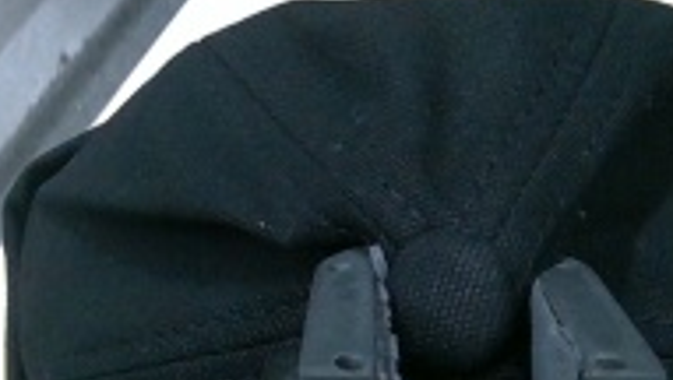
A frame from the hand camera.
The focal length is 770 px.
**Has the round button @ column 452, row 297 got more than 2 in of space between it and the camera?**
yep

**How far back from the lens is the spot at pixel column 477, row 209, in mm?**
112 mm

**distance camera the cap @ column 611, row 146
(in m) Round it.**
0.12 m

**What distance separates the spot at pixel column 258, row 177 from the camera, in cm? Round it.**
13 cm

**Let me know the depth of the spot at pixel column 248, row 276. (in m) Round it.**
0.12 m

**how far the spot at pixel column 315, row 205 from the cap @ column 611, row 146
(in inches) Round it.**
2 in

